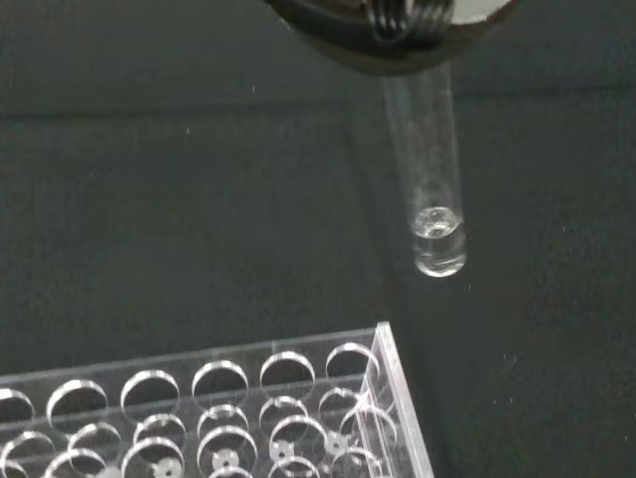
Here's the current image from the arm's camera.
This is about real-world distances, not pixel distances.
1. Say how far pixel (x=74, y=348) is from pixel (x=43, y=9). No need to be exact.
Somewhere around 28 cm.
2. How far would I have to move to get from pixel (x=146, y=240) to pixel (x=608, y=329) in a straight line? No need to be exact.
Somewhere around 24 cm.
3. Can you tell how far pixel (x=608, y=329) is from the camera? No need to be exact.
I'd estimate 36 cm.
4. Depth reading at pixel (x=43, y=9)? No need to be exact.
About 49 cm from the camera.
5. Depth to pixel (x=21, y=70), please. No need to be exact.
Its depth is about 45 cm.
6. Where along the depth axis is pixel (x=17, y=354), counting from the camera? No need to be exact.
Approximately 32 cm.
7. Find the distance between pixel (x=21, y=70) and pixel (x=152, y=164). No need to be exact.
Approximately 12 cm.
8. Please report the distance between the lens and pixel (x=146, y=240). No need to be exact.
Maybe 37 cm.
